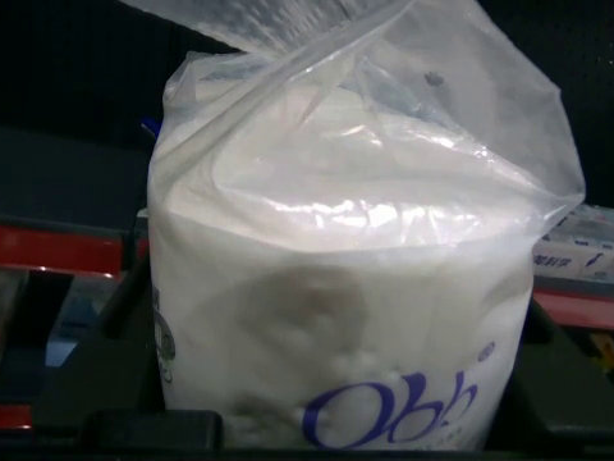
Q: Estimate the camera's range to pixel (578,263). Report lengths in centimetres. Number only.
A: 51.4
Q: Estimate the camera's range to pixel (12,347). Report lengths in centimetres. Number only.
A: 65.9
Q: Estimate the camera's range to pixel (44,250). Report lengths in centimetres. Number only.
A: 36.1
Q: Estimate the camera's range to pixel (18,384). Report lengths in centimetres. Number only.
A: 63.4
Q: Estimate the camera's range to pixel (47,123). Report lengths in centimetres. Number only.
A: 45.9
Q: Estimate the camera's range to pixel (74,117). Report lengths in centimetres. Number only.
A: 46.1
